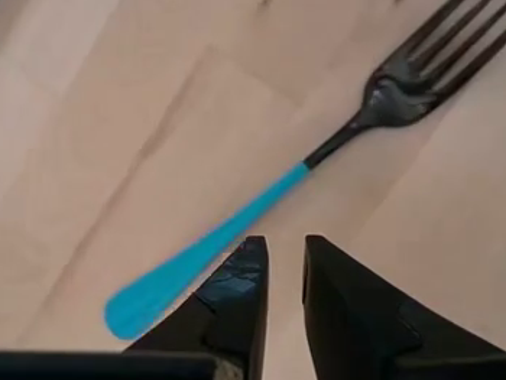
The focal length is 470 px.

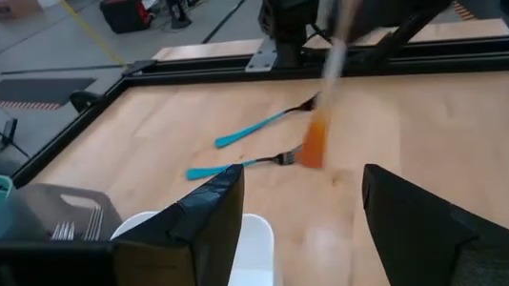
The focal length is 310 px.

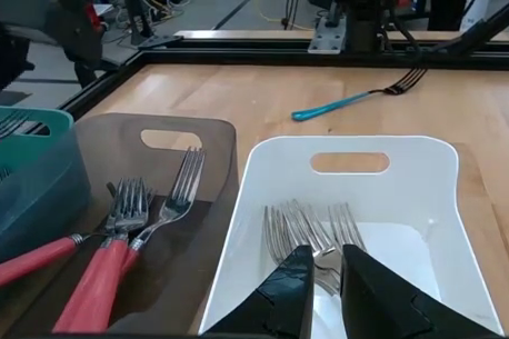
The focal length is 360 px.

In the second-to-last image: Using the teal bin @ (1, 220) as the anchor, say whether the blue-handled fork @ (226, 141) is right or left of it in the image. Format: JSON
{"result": "right"}
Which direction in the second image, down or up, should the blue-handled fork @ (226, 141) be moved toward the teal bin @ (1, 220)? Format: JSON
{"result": "down"}
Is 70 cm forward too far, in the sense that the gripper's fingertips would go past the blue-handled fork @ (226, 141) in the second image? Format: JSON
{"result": true}
